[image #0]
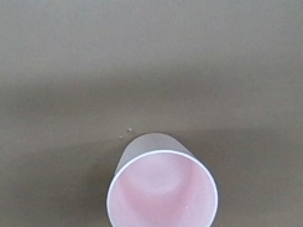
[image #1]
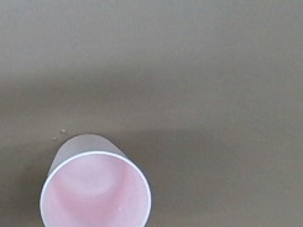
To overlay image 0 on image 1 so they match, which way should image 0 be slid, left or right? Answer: left
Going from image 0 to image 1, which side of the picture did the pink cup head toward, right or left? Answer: left
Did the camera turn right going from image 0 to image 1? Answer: yes
